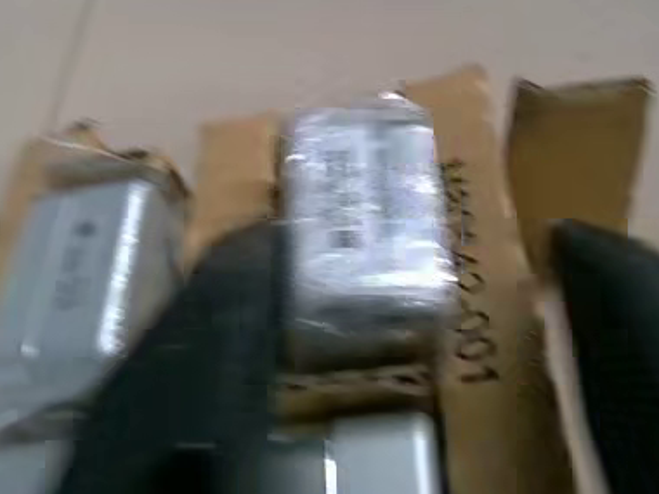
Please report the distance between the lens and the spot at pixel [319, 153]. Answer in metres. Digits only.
0.112

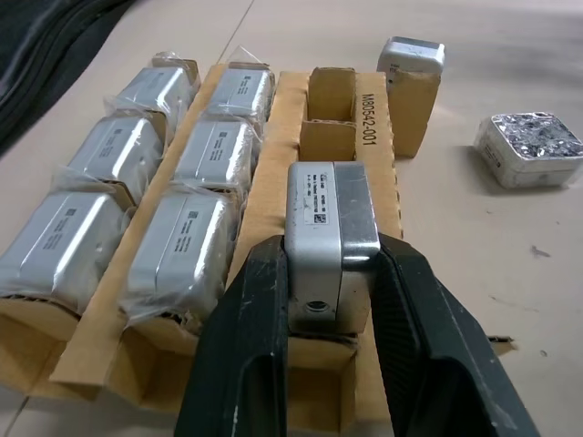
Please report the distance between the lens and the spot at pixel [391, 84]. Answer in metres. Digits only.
0.194

